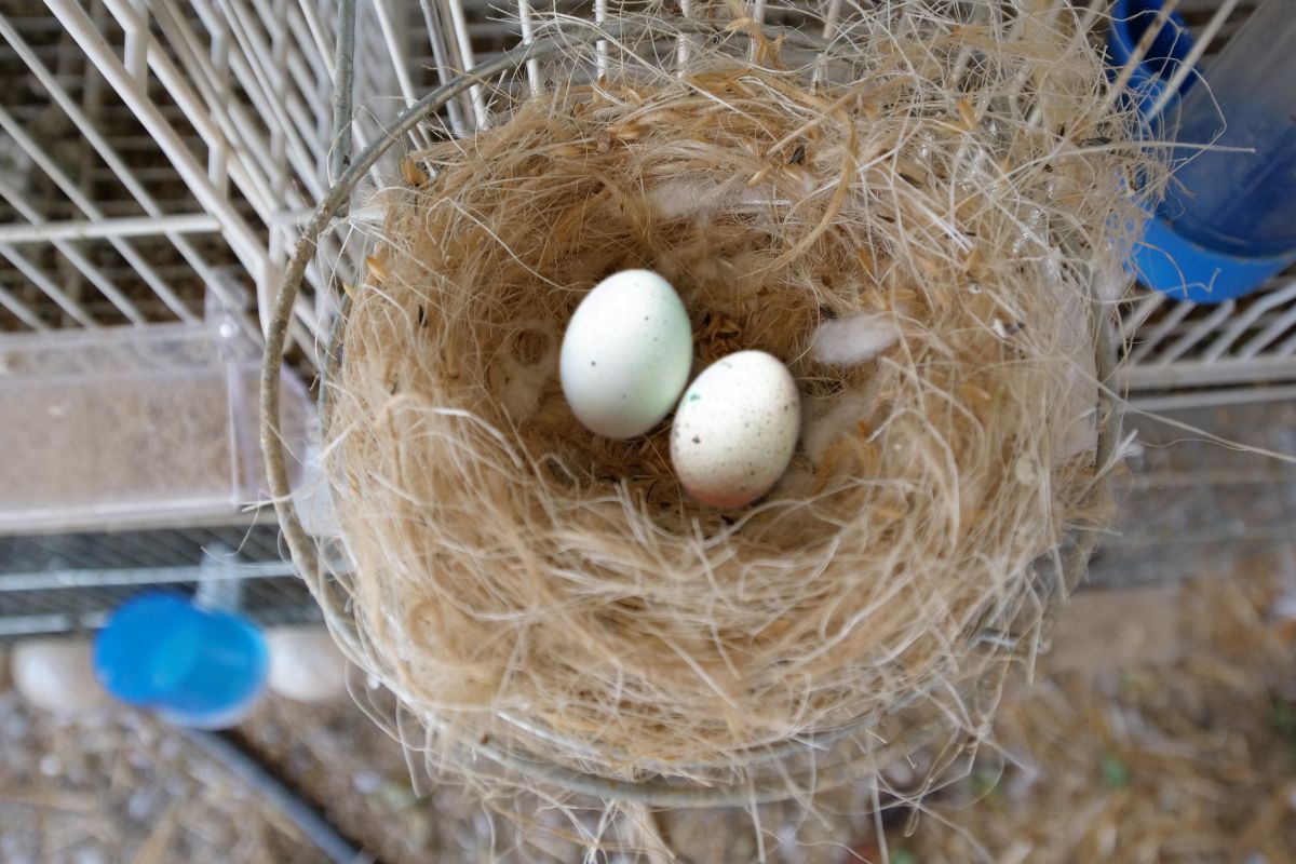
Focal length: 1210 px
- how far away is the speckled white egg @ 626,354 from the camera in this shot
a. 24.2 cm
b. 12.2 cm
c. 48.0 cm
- b
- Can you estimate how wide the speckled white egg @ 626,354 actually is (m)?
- 0.013 m
